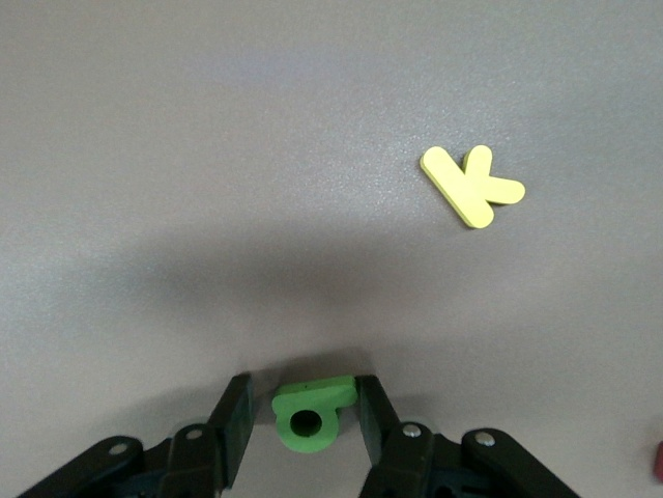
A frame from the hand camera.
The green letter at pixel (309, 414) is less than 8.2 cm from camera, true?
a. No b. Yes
a. No
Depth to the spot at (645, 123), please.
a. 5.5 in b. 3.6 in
a. 5.5 in
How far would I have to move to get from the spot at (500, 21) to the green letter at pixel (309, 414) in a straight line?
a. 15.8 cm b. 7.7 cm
a. 15.8 cm
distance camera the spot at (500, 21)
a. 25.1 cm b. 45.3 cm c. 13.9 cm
c. 13.9 cm
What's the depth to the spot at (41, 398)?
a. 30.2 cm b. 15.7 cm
b. 15.7 cm
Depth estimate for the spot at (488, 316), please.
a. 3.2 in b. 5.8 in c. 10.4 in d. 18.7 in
b. 5.8 in
